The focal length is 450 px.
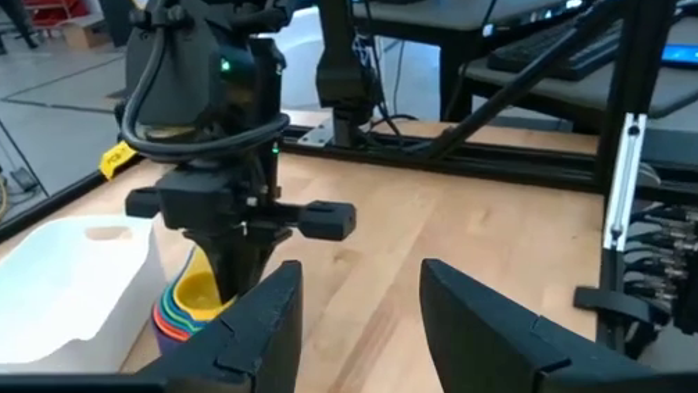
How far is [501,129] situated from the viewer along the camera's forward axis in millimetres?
740

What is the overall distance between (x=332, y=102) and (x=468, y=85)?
31.2 cm

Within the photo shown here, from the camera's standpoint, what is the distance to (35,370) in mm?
311

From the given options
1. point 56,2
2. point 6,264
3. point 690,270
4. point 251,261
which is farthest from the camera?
point 56,2

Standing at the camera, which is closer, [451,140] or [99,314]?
[99,314]

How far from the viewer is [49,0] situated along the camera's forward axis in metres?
5.369

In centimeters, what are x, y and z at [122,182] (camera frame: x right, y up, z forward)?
(-38.2, 2.4, 73.5)

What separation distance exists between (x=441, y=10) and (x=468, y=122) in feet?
1.523

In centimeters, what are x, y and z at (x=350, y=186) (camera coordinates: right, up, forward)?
(0.1, 1.4, 65.2)

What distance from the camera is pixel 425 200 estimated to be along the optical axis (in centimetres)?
60.1

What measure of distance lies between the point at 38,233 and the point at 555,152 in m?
0.655

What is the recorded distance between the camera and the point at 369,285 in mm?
471

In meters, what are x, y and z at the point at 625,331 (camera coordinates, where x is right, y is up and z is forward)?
(0.242, -0.118, 0.404)

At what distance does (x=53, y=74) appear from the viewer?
4.774 m

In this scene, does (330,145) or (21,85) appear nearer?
(330,145)

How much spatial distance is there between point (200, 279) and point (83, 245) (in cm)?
23.9

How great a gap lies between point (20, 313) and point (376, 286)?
36.1cm

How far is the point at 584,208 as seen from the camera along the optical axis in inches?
21.89

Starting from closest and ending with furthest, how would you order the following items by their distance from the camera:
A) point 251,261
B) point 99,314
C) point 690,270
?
point 251,261 < point 99,314 < point 690,270

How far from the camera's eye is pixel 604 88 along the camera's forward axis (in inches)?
26.98

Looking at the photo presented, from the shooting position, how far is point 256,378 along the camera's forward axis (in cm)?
6.0

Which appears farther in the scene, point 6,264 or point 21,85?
point 21,85

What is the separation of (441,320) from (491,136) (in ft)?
2.205
